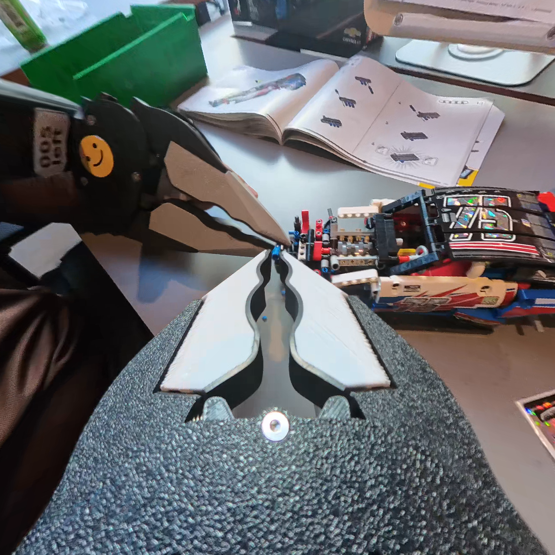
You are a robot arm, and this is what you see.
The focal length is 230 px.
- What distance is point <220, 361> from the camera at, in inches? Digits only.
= 2.8
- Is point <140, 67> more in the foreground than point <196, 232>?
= No.
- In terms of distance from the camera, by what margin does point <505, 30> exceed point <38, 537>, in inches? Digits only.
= 10.0
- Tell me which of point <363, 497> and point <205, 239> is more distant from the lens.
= point <205, 239>
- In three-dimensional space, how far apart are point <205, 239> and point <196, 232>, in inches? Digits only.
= 0.3
